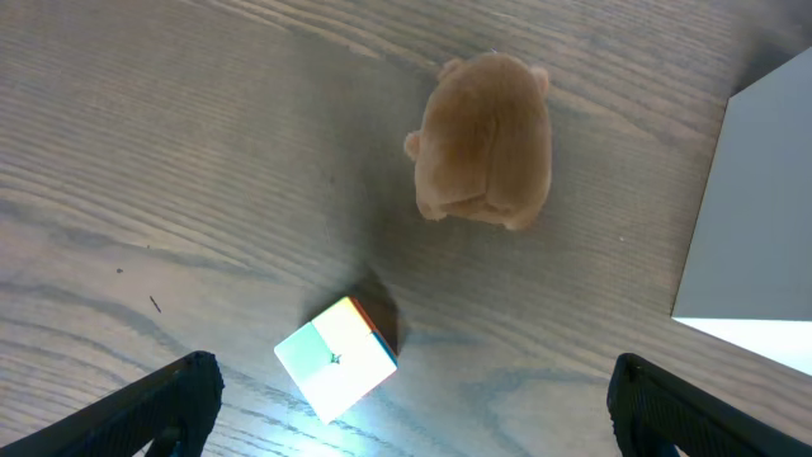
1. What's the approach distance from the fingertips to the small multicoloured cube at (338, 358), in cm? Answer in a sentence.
Measured along the approach axis, the fingertips are short of the small multicoloured cube at (338, 358) by 9.9 cm.
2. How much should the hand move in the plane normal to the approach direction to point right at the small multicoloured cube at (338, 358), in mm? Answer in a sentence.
The gripper should go 38 mm to the left and 89 mm down.
